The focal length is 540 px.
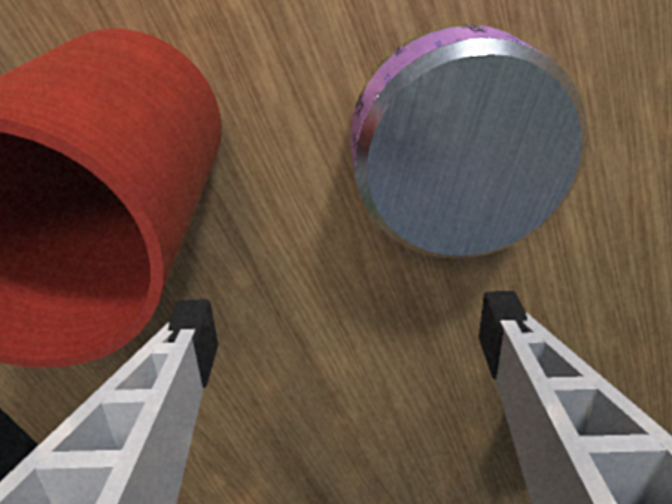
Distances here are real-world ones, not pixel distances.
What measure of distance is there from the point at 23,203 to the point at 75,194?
0.086ft

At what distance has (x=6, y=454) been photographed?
4.383 feet

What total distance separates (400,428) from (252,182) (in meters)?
0.172

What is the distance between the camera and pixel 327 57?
0.204 m

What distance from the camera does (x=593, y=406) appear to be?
111 millimetres

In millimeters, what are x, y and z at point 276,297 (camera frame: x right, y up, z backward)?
(-29, -22, -263)

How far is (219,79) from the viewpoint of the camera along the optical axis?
0.207 meters

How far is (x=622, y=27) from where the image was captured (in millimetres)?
203

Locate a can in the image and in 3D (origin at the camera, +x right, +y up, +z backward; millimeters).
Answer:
[467, 142], at (46, 38, -188)

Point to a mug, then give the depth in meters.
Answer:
(36, 216), 0.189 meters

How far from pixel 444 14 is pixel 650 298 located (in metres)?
0.180

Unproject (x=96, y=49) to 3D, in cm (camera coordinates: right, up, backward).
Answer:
(-7.4, 6.2, -16.7)

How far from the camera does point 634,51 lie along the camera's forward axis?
20.8cm

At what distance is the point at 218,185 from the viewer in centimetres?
23.1

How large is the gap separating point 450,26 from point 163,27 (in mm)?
105

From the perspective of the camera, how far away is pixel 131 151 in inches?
5.17
